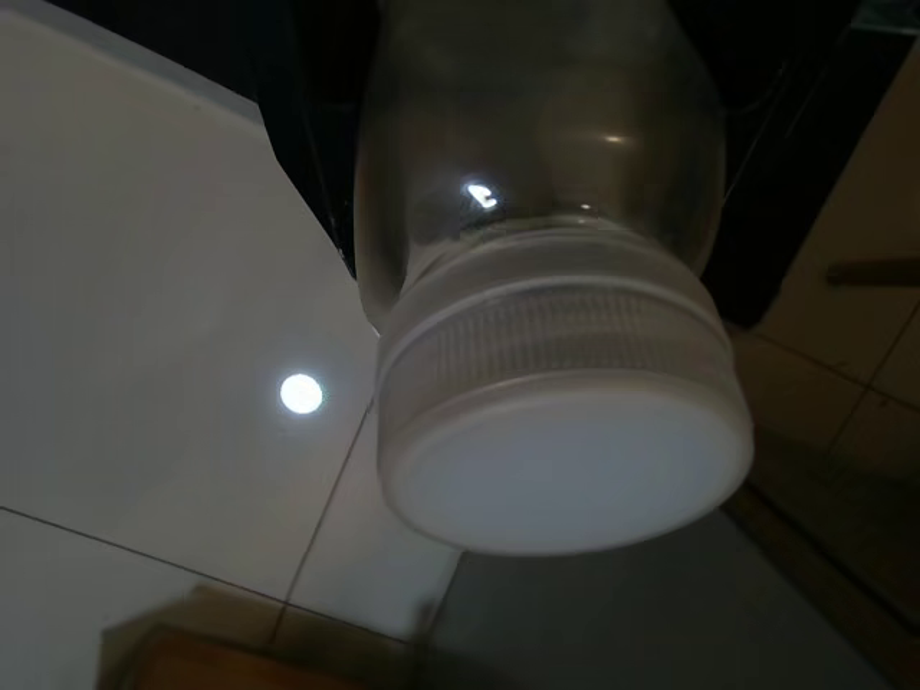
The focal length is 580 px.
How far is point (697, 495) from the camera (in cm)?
7.3
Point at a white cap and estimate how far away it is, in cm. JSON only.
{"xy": [564, 413], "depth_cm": 5.9}
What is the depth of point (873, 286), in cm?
96.8
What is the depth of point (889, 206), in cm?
102.5
